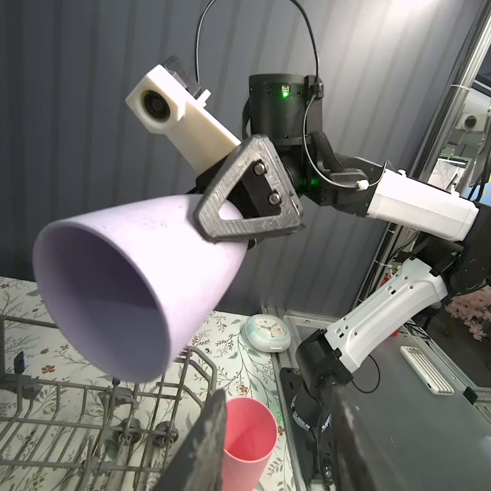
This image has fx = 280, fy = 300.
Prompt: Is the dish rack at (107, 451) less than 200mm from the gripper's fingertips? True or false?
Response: false

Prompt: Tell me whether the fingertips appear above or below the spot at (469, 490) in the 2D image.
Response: above

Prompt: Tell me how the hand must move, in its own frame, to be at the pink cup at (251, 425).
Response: left: 34mm; down: 289mm; forward: 175mm

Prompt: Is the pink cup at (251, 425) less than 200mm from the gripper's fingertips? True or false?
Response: false

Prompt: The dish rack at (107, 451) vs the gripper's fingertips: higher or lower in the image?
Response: lower

